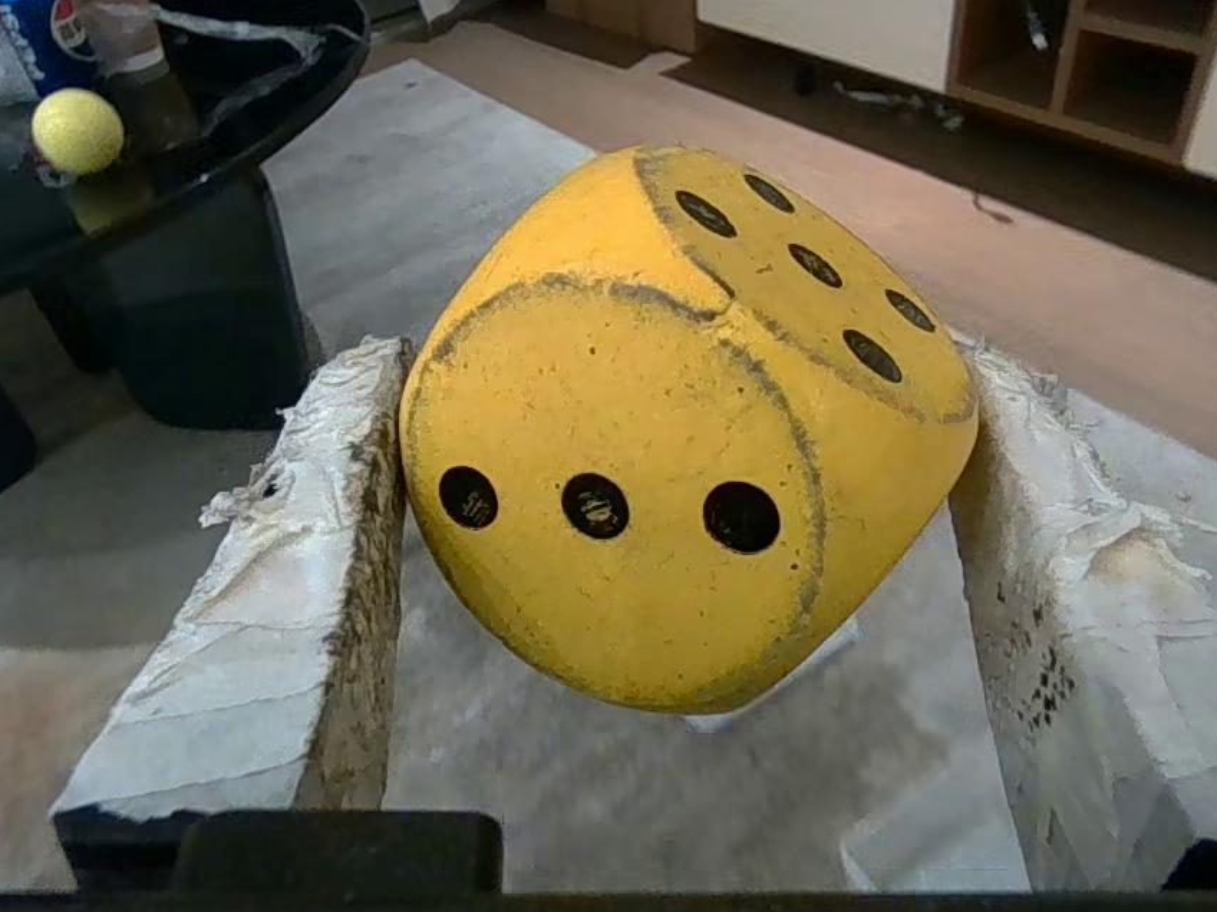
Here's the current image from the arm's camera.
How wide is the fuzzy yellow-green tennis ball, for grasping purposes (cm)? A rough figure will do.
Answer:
7
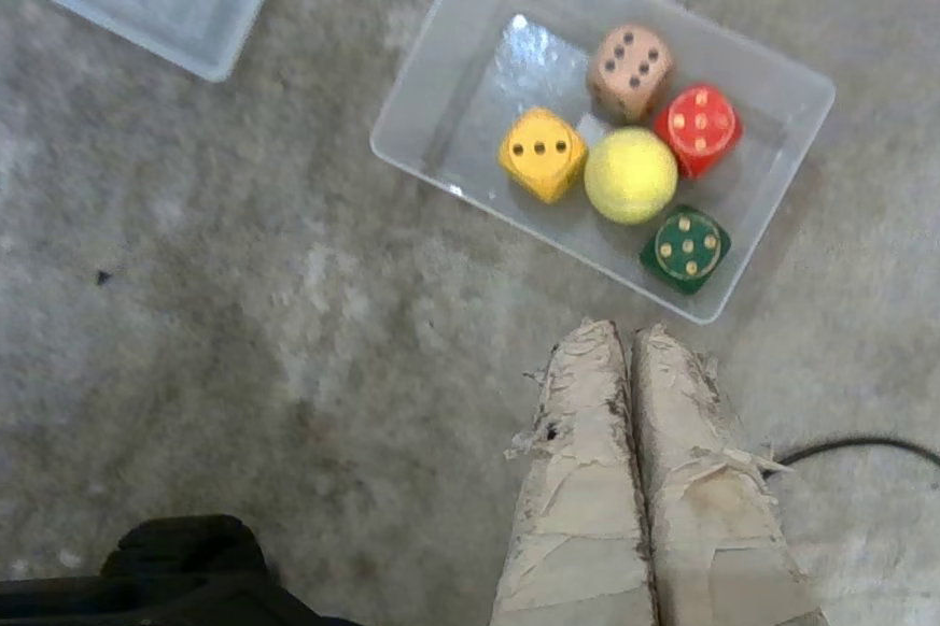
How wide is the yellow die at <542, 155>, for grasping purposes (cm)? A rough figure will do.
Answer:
6
